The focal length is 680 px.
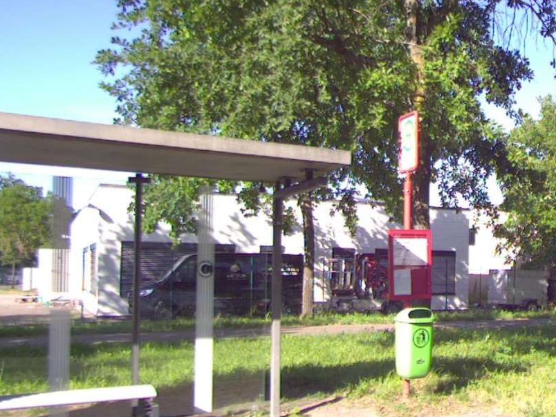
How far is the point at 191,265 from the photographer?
23.0ft

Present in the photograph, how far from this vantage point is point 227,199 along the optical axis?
27189 millimetres

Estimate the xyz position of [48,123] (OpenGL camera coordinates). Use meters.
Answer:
(-1.55, 0.56, -5.26)

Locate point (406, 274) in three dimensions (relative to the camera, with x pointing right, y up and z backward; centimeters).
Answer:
(142, -69, -741)

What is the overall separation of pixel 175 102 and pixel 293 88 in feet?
7.30

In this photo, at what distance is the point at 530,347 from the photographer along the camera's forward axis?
11.1 metres

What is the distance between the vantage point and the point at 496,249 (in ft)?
103

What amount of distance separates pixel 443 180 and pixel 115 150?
22.5 ft

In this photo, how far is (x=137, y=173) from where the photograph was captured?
22.5ft

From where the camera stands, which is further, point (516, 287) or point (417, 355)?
point (516, 287)

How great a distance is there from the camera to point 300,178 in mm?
6191

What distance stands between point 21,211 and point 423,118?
54487 millimetres

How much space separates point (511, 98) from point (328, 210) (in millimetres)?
16008

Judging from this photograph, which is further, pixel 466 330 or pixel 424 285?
pixel 466 330

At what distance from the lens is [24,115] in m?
5.22

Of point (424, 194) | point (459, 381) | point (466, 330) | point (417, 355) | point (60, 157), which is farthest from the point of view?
point (466, 330)

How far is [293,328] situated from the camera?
49.5 feet

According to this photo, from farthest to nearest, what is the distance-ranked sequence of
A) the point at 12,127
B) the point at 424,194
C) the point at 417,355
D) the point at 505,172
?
the point at 505,172 > the point at 424,194 > the point at 417,355 > the point at 12,127

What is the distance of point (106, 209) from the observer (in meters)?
25.9

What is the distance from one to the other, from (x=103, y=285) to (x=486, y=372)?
19.3 m

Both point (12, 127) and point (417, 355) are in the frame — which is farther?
point (417, 355)

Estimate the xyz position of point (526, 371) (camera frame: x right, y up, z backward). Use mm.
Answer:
(3301, -2081, -8580)

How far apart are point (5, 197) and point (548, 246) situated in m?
44.9
